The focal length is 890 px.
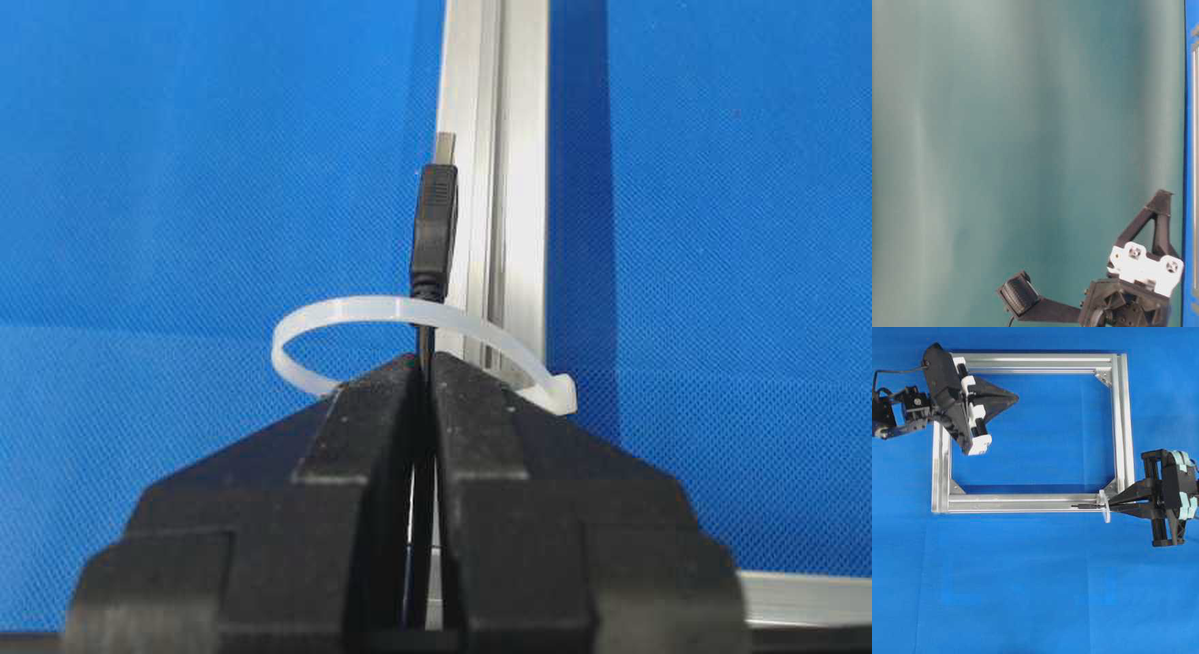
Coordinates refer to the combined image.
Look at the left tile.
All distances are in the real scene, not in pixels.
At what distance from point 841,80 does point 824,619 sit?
6.58 inches

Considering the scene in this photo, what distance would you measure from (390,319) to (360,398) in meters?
0.041

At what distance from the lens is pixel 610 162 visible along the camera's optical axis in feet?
0.825

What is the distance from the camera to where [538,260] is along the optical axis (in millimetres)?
209

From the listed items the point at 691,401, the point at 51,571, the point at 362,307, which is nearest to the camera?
the point at 362,307

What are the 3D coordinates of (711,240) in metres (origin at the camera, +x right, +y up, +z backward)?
(0.077, 0.027, -0.241)

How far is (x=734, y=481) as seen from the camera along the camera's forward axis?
21.2cm

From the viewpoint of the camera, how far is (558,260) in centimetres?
23.8

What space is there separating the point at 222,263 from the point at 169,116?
0.053 m

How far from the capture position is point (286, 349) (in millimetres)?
224

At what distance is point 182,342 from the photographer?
22.5cm

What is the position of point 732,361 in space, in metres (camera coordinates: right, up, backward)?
(0.077, -0.006, -0.226)

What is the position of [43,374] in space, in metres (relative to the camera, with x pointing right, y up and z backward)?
(-0.096, -0.009, -0.221)

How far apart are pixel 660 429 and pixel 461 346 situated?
57 millimetres

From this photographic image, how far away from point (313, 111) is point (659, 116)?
0.101m

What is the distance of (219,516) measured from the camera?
0.075 m

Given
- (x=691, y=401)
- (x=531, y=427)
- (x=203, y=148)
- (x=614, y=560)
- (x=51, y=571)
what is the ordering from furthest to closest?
(x=203, y=148)
(x=691, y=401)
(x=51, y=571)
(x=531, y=427)
(x=614, y=560)

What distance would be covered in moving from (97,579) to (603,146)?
21.4 cm

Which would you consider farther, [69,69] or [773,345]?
[69,69]

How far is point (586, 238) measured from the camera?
0.241 meters

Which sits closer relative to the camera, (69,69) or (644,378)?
(644,378)

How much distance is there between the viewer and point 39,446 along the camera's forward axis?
0.213 meters

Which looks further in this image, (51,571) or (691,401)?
(691,401)
